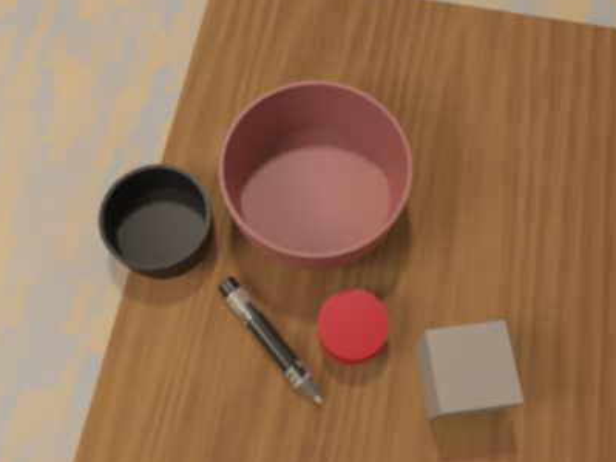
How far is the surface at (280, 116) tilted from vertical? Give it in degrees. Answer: 8°
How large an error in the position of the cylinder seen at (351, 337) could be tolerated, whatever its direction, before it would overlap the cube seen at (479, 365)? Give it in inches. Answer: 0.7 inches
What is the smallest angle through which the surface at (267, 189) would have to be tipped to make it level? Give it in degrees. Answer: 0°
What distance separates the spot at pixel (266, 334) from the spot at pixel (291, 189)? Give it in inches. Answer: 3.6 inches
